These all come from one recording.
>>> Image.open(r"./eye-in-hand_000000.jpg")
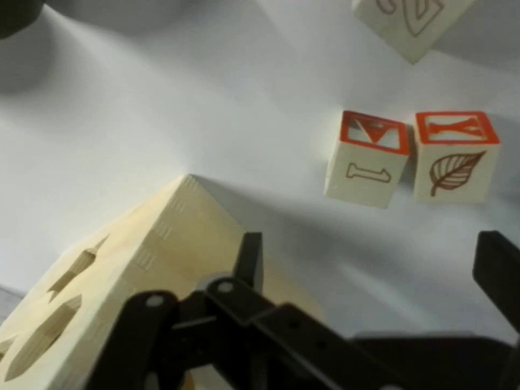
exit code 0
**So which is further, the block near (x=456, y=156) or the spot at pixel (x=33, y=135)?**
spot at pixel (x=33, y=135)

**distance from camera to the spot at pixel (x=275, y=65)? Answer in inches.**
7.0

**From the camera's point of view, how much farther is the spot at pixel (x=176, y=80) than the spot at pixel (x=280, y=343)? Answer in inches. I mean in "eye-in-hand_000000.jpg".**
4.3

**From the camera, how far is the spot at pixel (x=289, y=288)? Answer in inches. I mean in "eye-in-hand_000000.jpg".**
10.1

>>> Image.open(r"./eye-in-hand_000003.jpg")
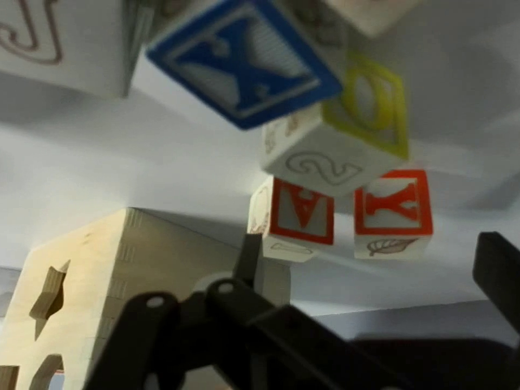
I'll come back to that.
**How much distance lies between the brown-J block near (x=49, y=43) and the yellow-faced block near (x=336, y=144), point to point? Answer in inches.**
2.5

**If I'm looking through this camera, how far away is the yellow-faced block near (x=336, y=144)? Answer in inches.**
3.9

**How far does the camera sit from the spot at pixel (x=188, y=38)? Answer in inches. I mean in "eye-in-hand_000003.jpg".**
2.9

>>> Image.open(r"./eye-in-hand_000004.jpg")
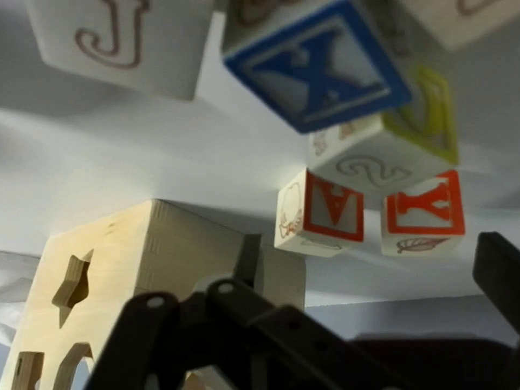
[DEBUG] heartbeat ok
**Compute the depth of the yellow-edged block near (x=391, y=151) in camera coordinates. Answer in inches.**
3.9

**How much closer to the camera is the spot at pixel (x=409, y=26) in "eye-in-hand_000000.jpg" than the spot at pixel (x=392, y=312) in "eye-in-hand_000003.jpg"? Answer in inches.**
11.2

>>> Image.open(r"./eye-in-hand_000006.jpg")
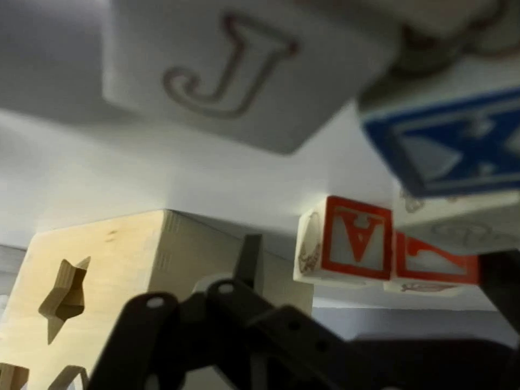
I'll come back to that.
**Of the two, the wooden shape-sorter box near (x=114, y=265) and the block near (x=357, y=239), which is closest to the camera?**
block

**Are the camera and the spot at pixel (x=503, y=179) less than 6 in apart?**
Yes

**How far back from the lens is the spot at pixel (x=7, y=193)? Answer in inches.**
8.3

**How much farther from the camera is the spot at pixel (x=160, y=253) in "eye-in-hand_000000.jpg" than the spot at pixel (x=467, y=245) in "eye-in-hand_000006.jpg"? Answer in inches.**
3.5

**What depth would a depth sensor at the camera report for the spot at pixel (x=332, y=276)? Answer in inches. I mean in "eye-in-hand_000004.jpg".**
13.9

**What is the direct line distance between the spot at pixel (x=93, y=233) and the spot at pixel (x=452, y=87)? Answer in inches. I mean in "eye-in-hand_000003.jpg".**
8.1

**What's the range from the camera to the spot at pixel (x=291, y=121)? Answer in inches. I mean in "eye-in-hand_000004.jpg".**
3.6

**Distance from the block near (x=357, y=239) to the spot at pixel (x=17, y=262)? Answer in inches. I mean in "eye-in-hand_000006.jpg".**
12.2

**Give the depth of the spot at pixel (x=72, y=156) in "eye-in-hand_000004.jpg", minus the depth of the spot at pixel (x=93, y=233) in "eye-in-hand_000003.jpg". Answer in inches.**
-2.0

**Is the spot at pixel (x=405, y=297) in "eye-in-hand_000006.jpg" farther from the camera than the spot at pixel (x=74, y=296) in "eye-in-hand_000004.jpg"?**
Yes

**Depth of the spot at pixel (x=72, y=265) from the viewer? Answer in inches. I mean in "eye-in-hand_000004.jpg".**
10.6

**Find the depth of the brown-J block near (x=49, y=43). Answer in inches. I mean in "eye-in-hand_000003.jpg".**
3.1

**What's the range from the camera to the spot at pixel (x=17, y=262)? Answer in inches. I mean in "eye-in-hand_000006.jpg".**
13.6

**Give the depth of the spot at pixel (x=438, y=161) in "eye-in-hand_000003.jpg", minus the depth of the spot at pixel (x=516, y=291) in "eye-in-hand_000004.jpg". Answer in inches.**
1.2

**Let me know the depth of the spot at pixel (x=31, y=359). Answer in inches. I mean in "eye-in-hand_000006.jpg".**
8.7

